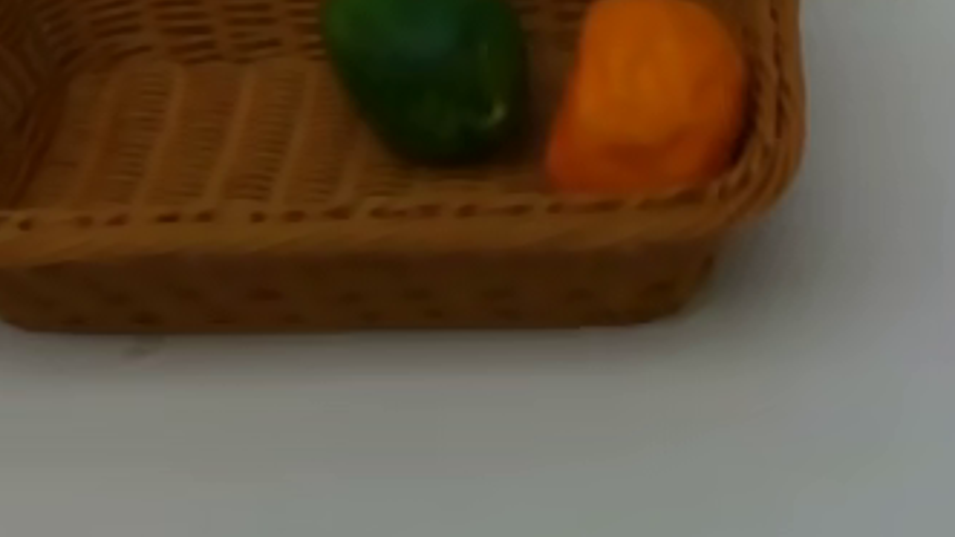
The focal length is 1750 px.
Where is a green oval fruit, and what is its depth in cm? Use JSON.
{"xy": [428, 47], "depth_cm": 56.1}
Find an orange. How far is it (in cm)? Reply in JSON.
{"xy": [653, 111], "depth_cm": 50.7}
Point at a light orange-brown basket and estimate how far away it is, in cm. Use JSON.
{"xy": [102, 128], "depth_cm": 64.3}
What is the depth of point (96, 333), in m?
0.573
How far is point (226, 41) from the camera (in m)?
0.660
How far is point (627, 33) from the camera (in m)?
0.518
